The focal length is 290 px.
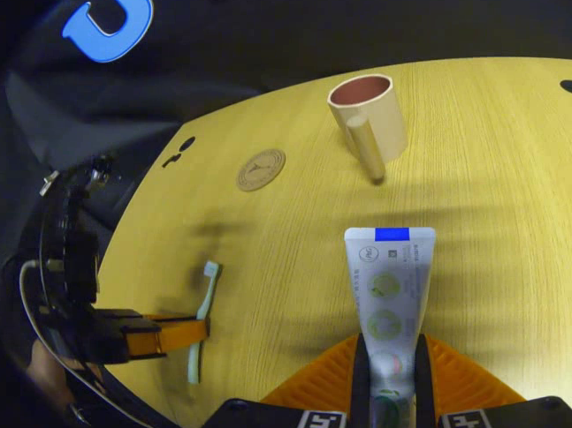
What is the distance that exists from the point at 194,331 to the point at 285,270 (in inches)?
5.53

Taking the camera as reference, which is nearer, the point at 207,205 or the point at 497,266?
the point at 497,266

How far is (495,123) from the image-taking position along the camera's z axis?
10.91 inches

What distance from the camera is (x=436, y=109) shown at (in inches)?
13.67

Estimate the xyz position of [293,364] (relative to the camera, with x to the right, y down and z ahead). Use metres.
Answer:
(-0.005, 0.163, 0.243)

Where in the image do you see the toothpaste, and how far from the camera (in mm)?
[388, 285], 109 mm

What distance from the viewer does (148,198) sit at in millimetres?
664

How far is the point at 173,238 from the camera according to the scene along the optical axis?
18.95 inches

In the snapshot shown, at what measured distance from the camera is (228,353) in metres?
0.289

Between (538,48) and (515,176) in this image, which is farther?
(538,48)

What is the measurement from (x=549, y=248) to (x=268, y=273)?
0.972ft

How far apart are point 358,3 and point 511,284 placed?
52.7 centimetres

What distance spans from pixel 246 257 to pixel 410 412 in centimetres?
28.6

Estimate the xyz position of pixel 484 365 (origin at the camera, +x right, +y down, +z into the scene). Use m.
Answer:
(0.140, 0.140, 0.151)

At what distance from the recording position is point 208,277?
37.5cm

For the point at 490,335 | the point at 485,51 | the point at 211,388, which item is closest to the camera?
the point at 490,335

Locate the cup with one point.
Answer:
(370, 110)

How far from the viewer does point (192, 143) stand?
71.1 cm

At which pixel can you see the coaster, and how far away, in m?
[261,169], 0.457 m

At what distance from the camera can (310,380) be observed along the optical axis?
0.096 m
